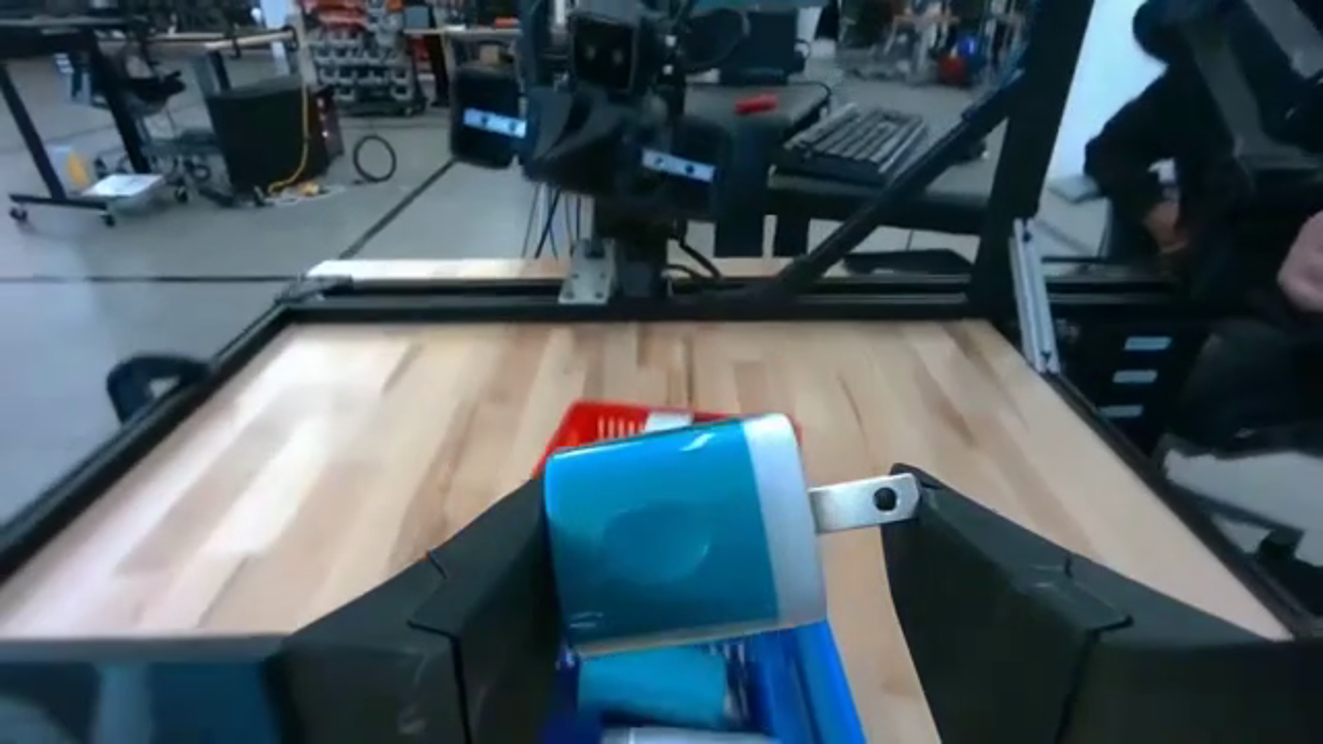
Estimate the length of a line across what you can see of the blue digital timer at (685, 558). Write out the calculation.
Actual size ≈ 2.7 cm
Endpoints: (667, 430), (697, 638)
Apparent size = √((697 - 667)² + (638 - 430)²) = 210 px
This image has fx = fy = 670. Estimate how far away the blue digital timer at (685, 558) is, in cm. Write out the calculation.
Distance = focal length · actual size / apparent size = 670 · 2.7 / 210 = 8.6 cm
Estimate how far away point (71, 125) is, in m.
3.887
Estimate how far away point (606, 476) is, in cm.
8.7
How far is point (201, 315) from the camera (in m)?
2.511
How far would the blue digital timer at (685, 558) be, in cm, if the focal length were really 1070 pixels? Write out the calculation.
Distance = focal length · actual size / apparent size = 1070 · 2.7 / 210 = 13.8 cm
